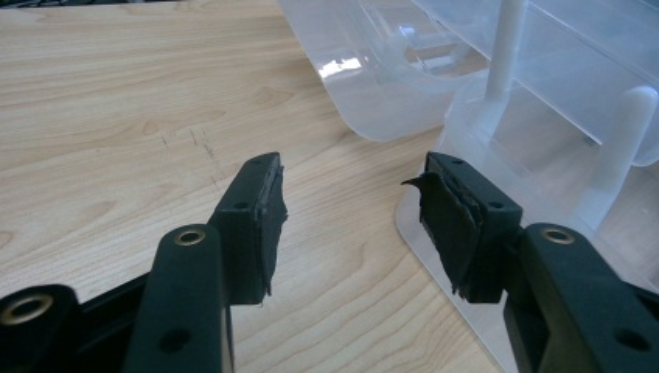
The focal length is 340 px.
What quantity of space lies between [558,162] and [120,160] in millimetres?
385

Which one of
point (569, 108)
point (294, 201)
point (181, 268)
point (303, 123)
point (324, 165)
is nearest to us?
point (181, 268)

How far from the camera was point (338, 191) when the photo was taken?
0.829ft

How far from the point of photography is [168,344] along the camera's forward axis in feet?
0.17

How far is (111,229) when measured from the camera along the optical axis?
0.20m

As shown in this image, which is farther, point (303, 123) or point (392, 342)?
point (303, 123)

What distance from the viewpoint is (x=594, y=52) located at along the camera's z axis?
0.422 feet

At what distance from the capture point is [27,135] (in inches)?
8.99

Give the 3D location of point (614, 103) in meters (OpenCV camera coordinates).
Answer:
(0.106, -0.031, 0.124)

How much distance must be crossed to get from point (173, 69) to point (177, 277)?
28.9 centimetres

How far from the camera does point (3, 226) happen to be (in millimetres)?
190

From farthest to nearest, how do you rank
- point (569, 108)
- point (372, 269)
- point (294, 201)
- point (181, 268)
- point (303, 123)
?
1. point (303, 123)
2. point (294, 201)
3. point (372, 269)
4. point (569, 108)
5. point (181, 268)

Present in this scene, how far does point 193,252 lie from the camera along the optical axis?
0.07 meters

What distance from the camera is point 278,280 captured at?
0.20m

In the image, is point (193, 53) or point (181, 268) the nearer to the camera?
point (181, 268)

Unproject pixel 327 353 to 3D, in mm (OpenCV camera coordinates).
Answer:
(-1, 91, 183)

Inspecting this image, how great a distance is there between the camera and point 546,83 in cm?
14.3

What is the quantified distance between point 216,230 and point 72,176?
0.658 feet

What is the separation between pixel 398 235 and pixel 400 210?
20mm

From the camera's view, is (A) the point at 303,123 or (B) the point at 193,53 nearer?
(A) the point at 303,123

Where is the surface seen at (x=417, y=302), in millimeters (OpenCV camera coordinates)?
(55, 73, 211)

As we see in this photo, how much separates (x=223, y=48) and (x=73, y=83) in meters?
0.13

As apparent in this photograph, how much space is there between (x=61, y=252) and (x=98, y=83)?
0.15 metres
